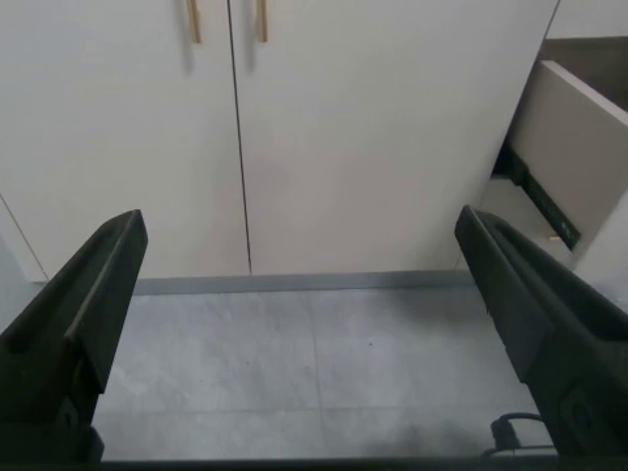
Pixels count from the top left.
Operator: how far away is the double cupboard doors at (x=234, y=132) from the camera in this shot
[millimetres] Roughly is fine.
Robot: The distance between the camera and the double cupboard doors at (x=234, y=132) comes out to 637 mm.
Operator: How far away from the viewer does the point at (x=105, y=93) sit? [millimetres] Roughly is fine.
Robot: The depth of the point at (x=105, y=93) is 569 mm.
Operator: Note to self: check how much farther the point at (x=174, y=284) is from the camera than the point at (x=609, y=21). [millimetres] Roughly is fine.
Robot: The camera's distance to the point at (x=174, y=284) is greater than its distance to the point at (x=609, y=21) by 327 mm.
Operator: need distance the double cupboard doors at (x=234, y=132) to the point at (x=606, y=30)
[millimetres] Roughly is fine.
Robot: The real-world distance between the double cupboard doors at (x=234, y=132) and the point at (x=606, y=30) is approximately 522 mm.
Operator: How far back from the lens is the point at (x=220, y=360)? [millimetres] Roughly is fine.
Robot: The distance from the camera to the point at (x=220, y=360) is 829 mm.
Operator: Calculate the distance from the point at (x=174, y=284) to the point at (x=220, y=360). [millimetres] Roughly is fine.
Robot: Measured point to point, the point at (x=174, y=284) and the point at (x=220, y=360) are 211 mm apart.
